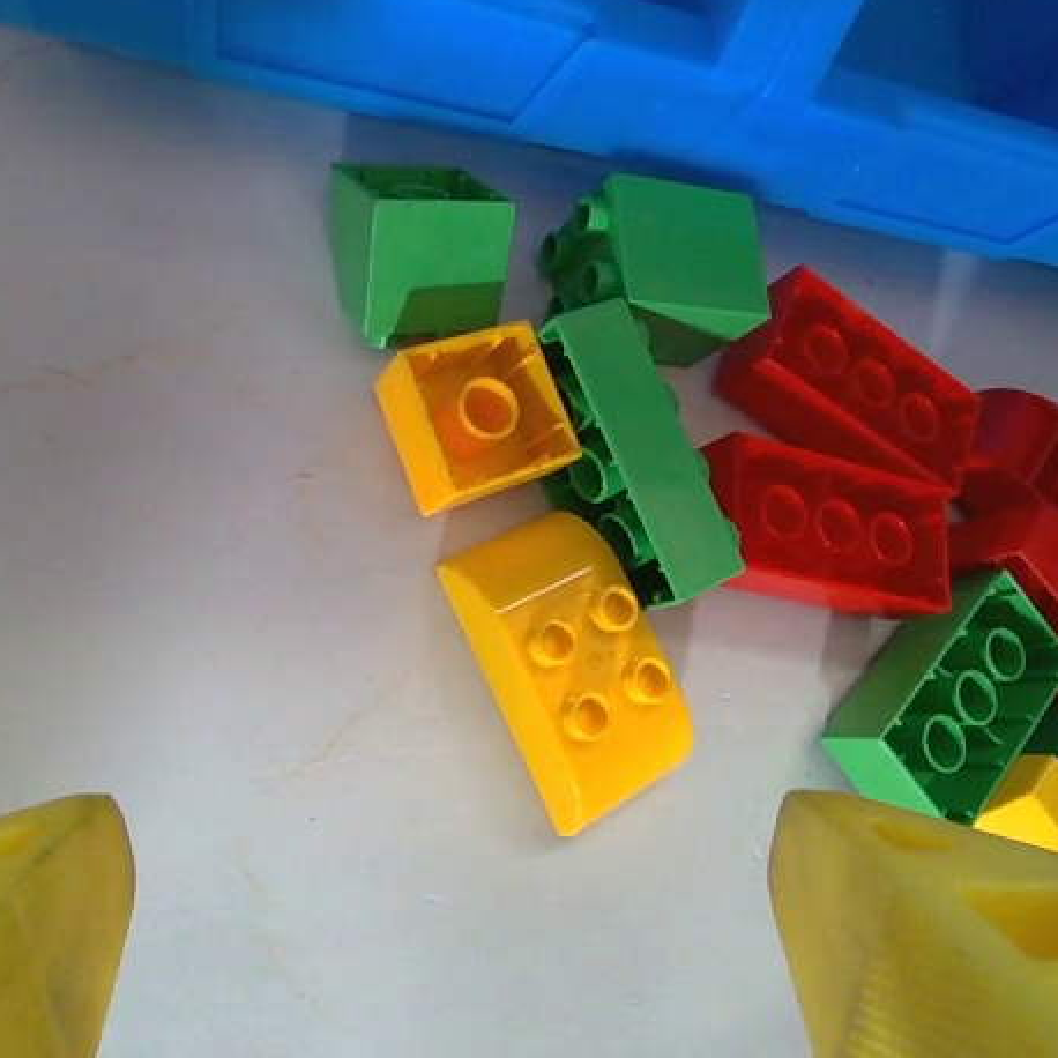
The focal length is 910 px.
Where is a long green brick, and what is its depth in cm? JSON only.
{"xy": [636, 481], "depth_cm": 18.4}
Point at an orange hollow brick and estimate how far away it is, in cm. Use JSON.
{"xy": [472, 405], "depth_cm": 18.9}
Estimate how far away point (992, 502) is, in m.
0.246
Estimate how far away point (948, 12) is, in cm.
30.7
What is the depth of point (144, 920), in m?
0.163
